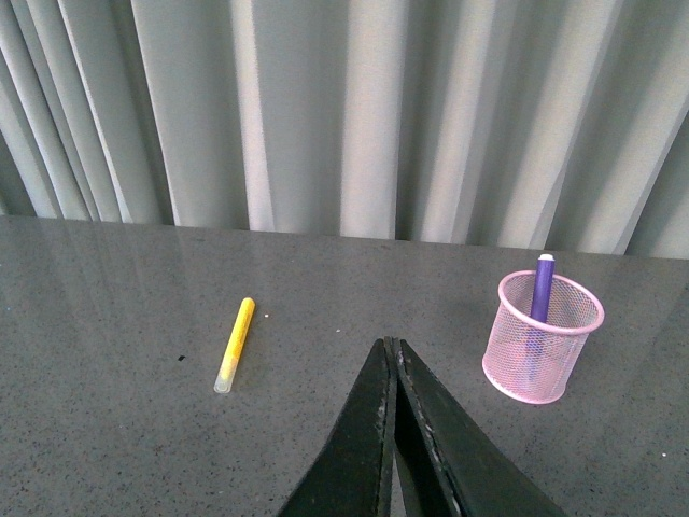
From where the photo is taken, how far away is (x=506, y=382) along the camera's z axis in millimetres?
407

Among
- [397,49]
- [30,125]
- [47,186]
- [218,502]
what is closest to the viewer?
[218,502]

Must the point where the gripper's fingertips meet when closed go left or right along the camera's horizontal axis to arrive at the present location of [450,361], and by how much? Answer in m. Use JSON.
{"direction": "right", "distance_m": 0.102}

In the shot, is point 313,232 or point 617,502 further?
point 313,232

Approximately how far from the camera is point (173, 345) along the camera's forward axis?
0.45m

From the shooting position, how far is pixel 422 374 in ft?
0.27

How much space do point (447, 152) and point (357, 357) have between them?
0.32 metres

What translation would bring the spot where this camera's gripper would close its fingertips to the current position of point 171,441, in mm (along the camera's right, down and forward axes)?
(-153, 125, 253)

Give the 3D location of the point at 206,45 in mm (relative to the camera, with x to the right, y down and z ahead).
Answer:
(-181, -287, 559)

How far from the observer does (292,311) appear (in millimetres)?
512

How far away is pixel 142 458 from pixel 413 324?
30.0 cm

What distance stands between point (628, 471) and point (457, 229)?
1.292 ft

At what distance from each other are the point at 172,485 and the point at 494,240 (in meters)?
0.57

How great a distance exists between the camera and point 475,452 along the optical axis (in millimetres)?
64

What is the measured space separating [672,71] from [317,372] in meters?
0.56

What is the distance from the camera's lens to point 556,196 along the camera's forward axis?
61.4 cm

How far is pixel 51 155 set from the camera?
62.1 cm

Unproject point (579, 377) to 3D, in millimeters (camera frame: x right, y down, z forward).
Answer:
(240, 115, 435)

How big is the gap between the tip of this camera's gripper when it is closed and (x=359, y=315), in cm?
41.0

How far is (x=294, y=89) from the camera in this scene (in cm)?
56.7

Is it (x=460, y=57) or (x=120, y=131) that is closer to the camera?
(x=460, y=57)

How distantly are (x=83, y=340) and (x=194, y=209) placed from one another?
27.8cm

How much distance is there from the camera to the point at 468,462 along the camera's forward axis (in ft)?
0.20

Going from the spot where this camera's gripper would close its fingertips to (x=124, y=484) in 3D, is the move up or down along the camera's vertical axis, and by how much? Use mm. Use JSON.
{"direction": "down", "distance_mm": 144}

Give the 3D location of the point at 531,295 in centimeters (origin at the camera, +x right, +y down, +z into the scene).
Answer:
(18.7, 3.1, 42.9)

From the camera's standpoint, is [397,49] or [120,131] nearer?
[397,49]

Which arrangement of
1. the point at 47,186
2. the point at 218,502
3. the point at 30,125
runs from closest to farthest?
the point at 218,502 < the point at 30,125 < the point at 47,186
